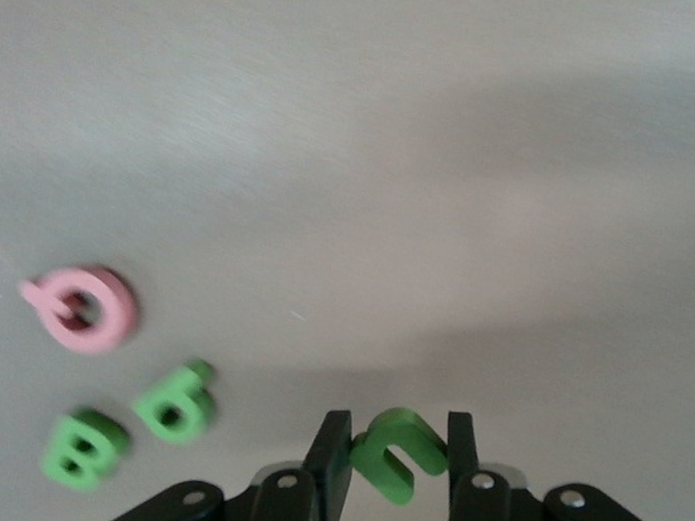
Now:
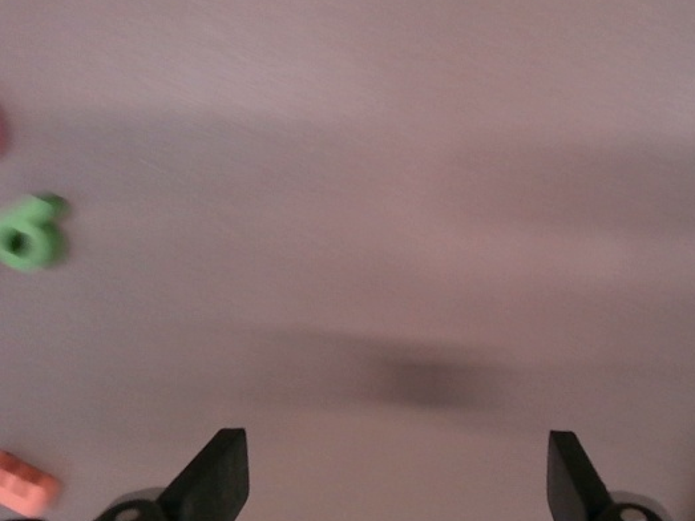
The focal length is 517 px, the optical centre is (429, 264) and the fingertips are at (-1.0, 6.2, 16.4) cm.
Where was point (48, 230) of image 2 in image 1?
[200, 396]
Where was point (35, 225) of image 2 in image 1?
[188, 395]
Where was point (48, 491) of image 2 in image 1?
out of view
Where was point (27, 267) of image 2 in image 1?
[183, 438]
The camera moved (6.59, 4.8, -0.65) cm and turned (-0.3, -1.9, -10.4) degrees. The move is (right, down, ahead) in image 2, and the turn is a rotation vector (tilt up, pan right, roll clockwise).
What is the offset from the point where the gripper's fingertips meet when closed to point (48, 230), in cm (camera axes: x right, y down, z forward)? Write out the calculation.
Match in image 1: (200, 396)
Lens distortion: small
Corrected for the turn = (200, 396) rotated by (0.3, 1.9, 10.4) degrees = (201, 350)
Parallax in x = 201 − 48 = 153 px
Pixels from centre = 201 − 429 = -228 px
Depth = (focal length × move right − pixels from centre × move ahead) / parallax = (517 × 6.59 − (-228) × (-0.65)) / 153 = (3407.03 − 148.2) / 153 = 3258.83 / 153 = 21.3 cm
Right of the camera ≈ -15.9 cm
Down from the camera ≈ -1.4 cm
Offset = (right, down, depth) − fingertips = (-15.9, -1.4, 21.3) − (-1.0, 6.2, 16.4) = (-14.9, -7.6, 4.9) cm
If I closed now, would that point be between the fingertips? no
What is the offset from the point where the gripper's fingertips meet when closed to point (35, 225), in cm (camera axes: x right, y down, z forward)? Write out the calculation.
Match in image 1: (188, 395)
Lens distortion: small
Corrected for the turn = (188, 395) rotated by (0.3, 1.9, 10.4) degrees = (190, 347)
Parallax in x = 190 − 35 = 155 px
Pixels from centre = 190 − 429 = -239 px
Depth = (focal length × move right − pixels from centre × move ahead) / parallax = (517 × 6.59 − (-239) × (-0.65)) / 155 = (3407.03 − 155.35) / 155 = 3251.68 / 155 = 21.0 cm
Right of the camera ≈ -16.2 cm
Down from the camera ≈ -1.6 cm
Offset = (right, down, depth) − fingertips = (-16.2, -1.6, 21.0) − (-1.0, 6.2, 16.4) = (-15.2, -7.8, 4.6) cm
If I closed now, would that point be between the fingertips? no
